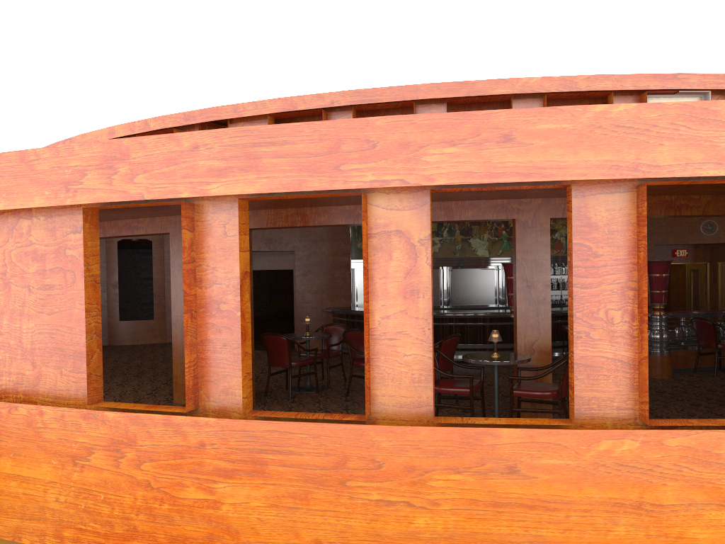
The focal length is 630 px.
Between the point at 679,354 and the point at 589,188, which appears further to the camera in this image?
the point at 679,354

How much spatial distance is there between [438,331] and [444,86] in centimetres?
738

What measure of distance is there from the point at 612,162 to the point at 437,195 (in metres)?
2.40

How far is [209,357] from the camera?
4.40 m

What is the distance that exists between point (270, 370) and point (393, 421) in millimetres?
4017

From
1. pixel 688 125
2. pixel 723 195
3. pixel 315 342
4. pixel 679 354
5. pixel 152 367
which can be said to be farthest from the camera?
pixel 315 342

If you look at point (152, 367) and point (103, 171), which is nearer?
point (103, 171)

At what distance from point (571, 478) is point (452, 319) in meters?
9.38

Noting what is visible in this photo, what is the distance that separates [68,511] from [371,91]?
4801 mm

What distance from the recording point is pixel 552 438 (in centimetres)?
372

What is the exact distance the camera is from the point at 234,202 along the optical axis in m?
4.32

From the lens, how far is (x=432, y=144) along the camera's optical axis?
3.79 metres

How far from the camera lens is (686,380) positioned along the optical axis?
8.41m

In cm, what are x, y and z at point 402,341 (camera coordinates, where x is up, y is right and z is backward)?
(-39, 26, -406)

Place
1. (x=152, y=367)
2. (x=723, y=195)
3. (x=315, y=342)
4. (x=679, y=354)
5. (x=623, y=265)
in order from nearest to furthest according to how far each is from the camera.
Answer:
(x=623, y=265) < (x=723, y=195) < (x=679, y=354) < (x=152, y=367) < (x=315, y=342)

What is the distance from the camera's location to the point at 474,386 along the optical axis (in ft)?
19.4

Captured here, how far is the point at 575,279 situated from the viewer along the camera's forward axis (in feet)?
12.8

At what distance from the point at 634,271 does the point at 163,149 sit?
315 cm

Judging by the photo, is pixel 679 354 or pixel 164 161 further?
pixel 679 354

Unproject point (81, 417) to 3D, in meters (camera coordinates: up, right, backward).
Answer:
(-0.98, -2.02, -4.51)

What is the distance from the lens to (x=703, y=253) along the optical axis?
16.3 metres

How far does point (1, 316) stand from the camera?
5126mm

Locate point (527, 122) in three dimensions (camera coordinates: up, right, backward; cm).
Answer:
(93, 97, -370)
